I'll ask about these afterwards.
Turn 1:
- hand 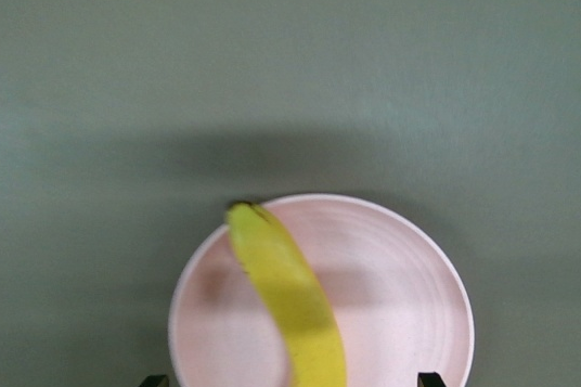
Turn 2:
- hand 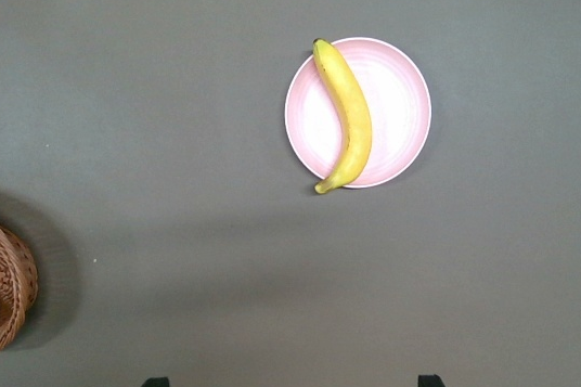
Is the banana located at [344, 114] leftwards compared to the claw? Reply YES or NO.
NO

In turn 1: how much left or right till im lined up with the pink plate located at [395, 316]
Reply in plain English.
The horizontal offset in the image from the tool tip to the pink plate located at [395, 316] is 6.2 cm to the right.

